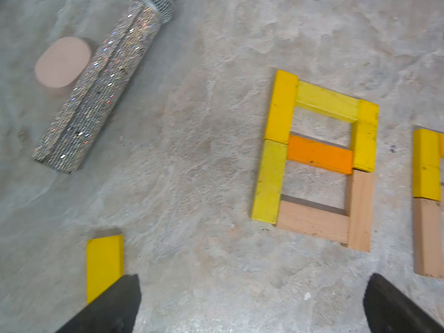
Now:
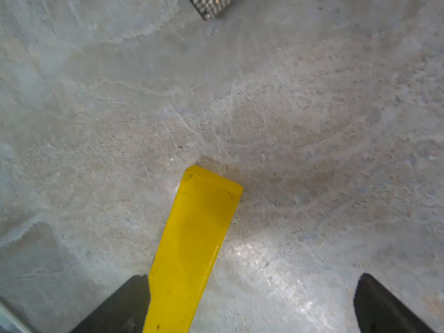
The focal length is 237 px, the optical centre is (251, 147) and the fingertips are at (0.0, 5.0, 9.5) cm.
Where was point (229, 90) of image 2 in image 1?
[97, 195]
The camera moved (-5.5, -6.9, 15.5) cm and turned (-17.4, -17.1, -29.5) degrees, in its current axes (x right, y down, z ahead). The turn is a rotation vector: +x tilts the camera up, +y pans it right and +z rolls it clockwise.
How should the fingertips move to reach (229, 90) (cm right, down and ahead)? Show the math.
In image 1: (97, 195)
Lens distortion: small
With the camera's turn undone = (97, 195) rotated by (17.4, 17.1, 29.5) degrees = (193, 67)
Shift in x = 193 - 229 = -36 px
Pixels from centre = 193 - 251 = -58 px
Depth = (focal length * move right - pixels from centre * move ahead) / shift = (237 * (-5.5) - (-58) * 15.5) / (-36) = (-1303.5 - (-899)) / (-36) = -404.5 / (-36) = 11.2 cm
Right of the camera ~ -1.0 cm
Down from the camera ~ -2.5 cm
Offset = (right, down, depth) - fingertips = (-1.0, -2.5, 11.2) - (0.0, 5.0, 9.5) = (-1.0, -7.5, 1.7) cm
Would the fingertips close on that exact spot? no
